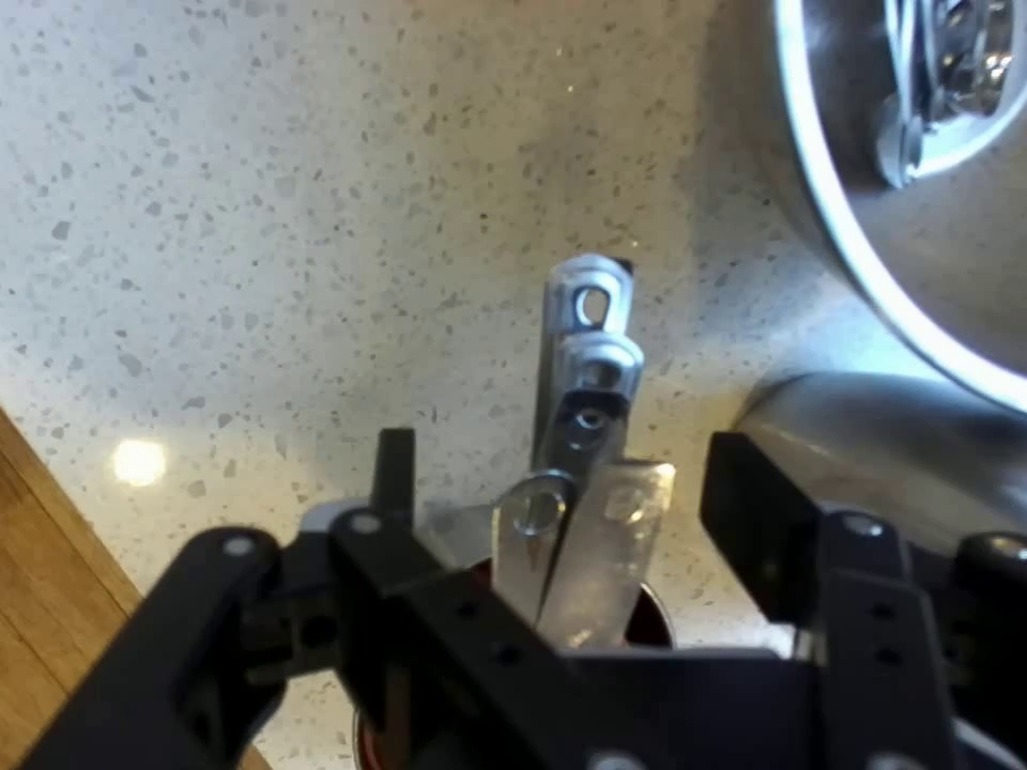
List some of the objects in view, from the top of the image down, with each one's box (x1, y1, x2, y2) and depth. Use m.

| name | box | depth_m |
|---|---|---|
| metal kitchen utensil | [533, 332, 644, 486] | 0.167 |
| metal kitchen utensil | [537, 461, 675, 649] | 0.155 |
| metal kitchen utensil | [414, 505, 495, 568] | 0.231 |

